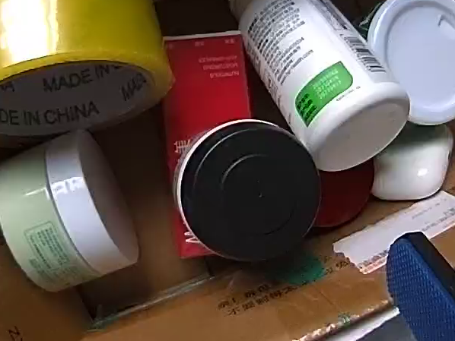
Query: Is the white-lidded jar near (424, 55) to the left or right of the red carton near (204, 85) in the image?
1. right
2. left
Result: 1. right
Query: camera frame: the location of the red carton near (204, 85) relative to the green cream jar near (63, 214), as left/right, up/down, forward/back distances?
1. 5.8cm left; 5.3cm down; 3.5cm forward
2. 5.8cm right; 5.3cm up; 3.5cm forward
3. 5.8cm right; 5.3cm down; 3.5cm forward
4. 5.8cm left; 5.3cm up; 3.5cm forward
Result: 2. 5.8cm right; 5.3cm up; 3.5cm forward
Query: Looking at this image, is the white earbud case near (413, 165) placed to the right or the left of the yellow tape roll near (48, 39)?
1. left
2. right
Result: 2. right
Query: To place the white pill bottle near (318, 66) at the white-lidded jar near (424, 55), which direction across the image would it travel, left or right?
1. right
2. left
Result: 1. right
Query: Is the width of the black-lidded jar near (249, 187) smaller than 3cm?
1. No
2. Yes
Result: 1. No
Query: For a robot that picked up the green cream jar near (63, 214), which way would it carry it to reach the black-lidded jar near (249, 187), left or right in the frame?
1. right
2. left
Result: 1. right
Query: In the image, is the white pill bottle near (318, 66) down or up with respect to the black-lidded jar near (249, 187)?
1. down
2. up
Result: 2. up
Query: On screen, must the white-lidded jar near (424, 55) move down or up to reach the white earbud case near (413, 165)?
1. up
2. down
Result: 2. down
